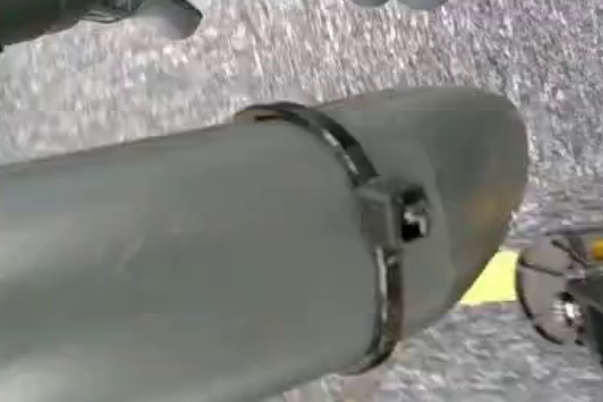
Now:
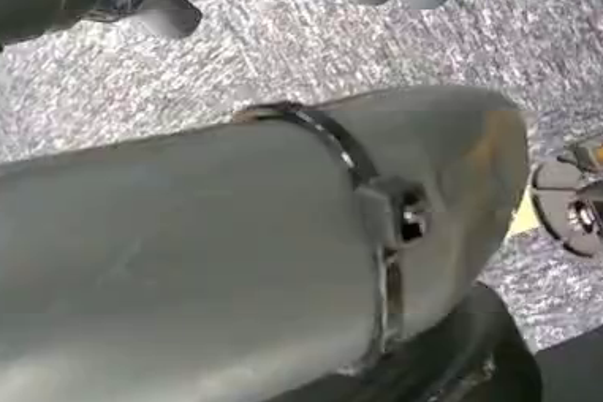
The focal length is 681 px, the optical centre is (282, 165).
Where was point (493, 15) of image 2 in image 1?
[522, 82]
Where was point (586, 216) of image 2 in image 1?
[571, 309]
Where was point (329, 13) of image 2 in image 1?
[355, 34]
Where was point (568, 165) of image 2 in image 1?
[561, 250]
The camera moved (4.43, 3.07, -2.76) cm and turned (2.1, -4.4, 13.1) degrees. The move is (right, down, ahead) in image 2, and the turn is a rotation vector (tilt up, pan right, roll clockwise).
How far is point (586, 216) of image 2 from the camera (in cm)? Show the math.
Match in image 1: (571, 309)
Lens distortion: small
Corrected for the turn = (571, 309) rotated by (-2.1, 4.4, -13.1) degrees = (666, 262)
Disparity in x = 666 - 586 = 80 px
Pixels from centre = 666 - 282 = 384 px
Depth = (focal length * move right - pixels from centre * move ahead) / disparity = (681 * 4.43 - 384 * (-2.76)) / 80 = (3016.83 - (-1059.84)) / 80 = 4076.67 / 80 = 51.0 cm
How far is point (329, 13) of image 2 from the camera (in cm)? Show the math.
Match in image 1: (355, 34)
Lens distortion: small
Corrected for the turn = (355, 34) rotated by (-2.1, 4.4, -13.1) degrees = (378, 39)
Disparity in x = 378 - 329 = 49 px
Pixels from centre = 378 - 282 = 96 px
Depth = (focal length * move right - pixels from centre * move ahead) / disparity = (681 * 4.43 - 96 * (-2.76)) / 49 = (3016.83 - (-264.96)) / 49 = 3281.79 / 49 = 67.0 cm
